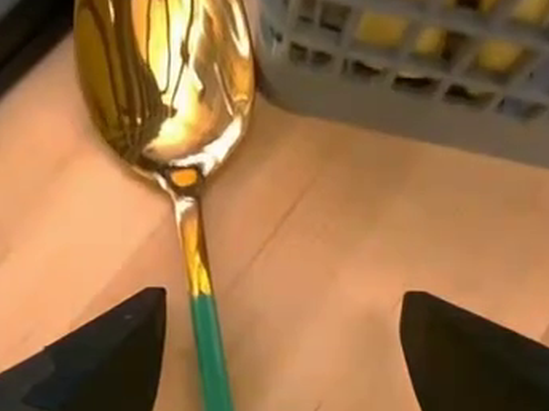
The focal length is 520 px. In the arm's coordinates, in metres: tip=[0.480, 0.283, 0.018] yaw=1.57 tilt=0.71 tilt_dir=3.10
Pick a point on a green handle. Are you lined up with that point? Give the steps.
Green handle: at (214, 381)
Spot straight below the gripper: (275, 319)
Gap right in the image ≈ -0.013 m
Gap up in the image ≈ -0.013 m
Image right, in the arm's axes = (cos(yaw), sin(yaw)) = (cos(1.57), sin(1.57)) = (0.001, 1.000)
Image up, in the arm's axes = (-sin(yaw), cos(yaw)) = (-1.000, 0.001)
Move = gap right · image right + gap up · image up = -0.013 · (0.001, 1.000) + (-0.013) · (-1.000, 0.001) = (0.013, -0.013) m
Target = tip + move = (0.480, 0.283) + (0.013, -0.013) = (0.493, 0.270) m
Distance to move = √(0.013² + (-0.013)²) = 0.018 m
Lined up (within 0.02 m)? 0.018 < 0.02, so yes
